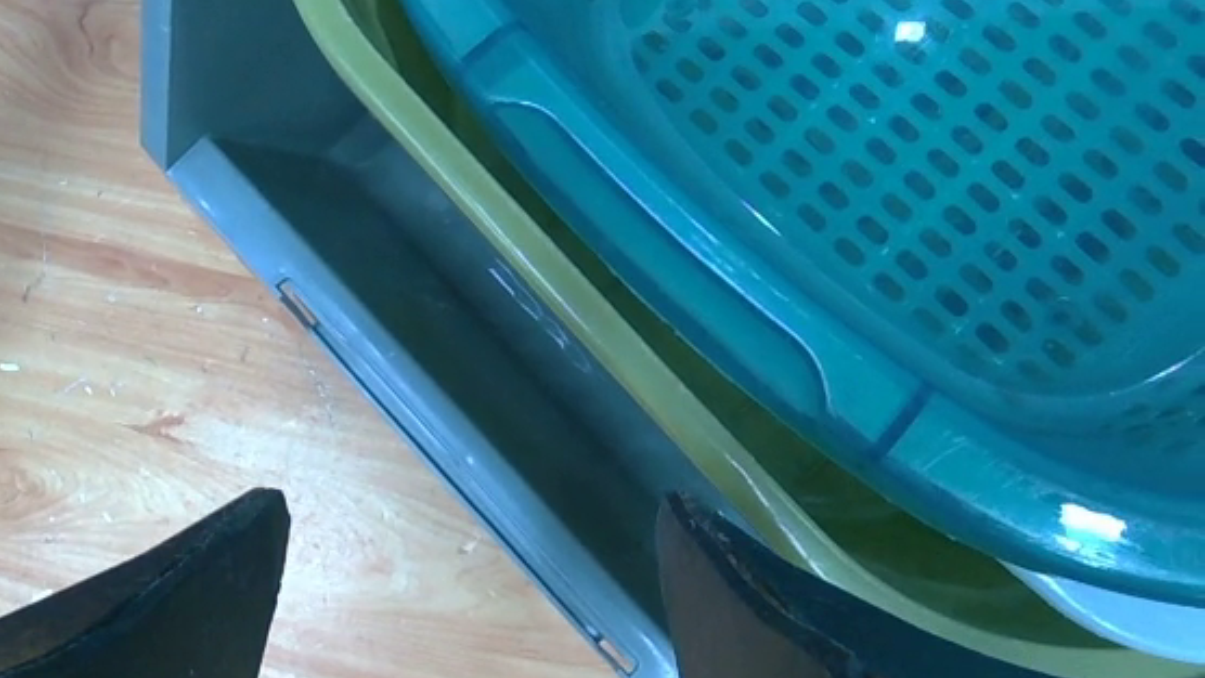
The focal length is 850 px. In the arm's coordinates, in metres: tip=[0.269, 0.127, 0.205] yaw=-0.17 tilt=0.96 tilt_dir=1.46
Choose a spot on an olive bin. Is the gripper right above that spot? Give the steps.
Olive bin: pixel (469, 191)
Where the gripper would land: (509, 499)
Offset right in the image: about -0.003 m
Offset up in the image: about 0.062 m
Image right, in the arm's axes = (cos(yaw), sin(yaw)) = (cos(-0.17), sin(-0.17)) = (0.986, -0.169)
Image up, in the arm's axes = (-sin(yaw), cos(yaw)) = (0.169, 0.986)
Move = offset right * image right + offset up * image up = -0.003 * (0.986, -0.169) + 0.062 * (0.169, 0.986) = (0.008, 0.062) m
Goal = tip + move = (0.269, 0.127) + (0.008, 0.062) = (0.277, 0.189) m
Distance to move = sqrt(0.008^2 + 0.062^2) = 0.063 m
Lined up (within 0.02 m)? 0.063 >= 0.02, so no
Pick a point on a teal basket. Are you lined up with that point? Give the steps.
Teal basket: pixel (859, 105)
Where the gripper would land: (509, 499)
Offset right in the image: about 0.108 m
Offset up in the image: about 0.123 m
Image right, in the arm's axes = (cos(yaw), sin(yaw)) = (cos(-0.17), sin(-0.17)) = (0.986, -0.169)
Image up, in the arm's axes = (-sin(yaw), cos(yaw)) = (0.169, 0.986)
Move = offset right * image right + offset up * image up = 0.108 * (0.986, -0.169) + 0.123 * (0.169, 0.986) = (0.127, 0.103) m
Goal = tip + move = (0.269, 0.127) + (0.127, 0.103) = (0.396, 0.230) m
Distance to move = sqrt(0.127^2 + 0.103^2) = 0.164 m
Lined up (within 0.02 m)? 0.164 >= 0.02, so no
